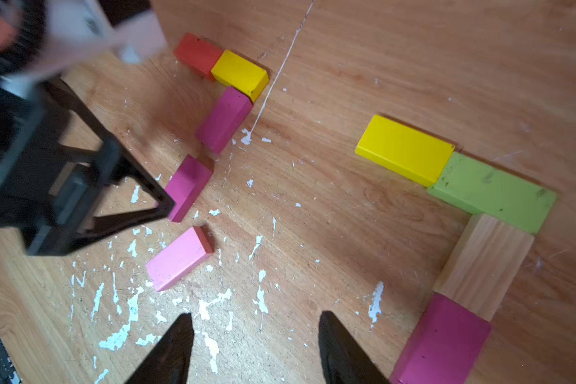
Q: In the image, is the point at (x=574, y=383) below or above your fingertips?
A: below
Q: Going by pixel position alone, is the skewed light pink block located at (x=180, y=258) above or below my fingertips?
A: above
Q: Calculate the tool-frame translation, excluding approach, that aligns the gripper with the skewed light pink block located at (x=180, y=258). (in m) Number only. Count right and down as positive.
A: (-0.074, 0.056)
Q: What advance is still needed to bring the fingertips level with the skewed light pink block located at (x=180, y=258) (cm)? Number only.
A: 10.5
